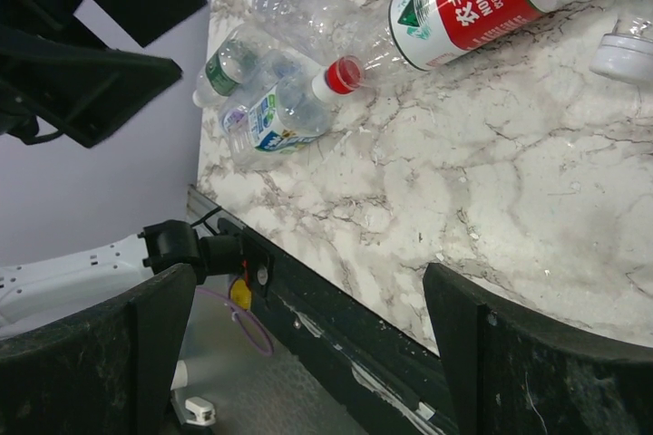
With pixel x growing to the right, is the x of the white-labelled bottle at (x=288, y=120) minus the x of the white cap at (x=630, y=59) positive or negative? -> Negative.
To tow the white cap at (x=630, y=59) further from the centre of the photo, which side of it should the rope be tied to, right or left? -> Right.
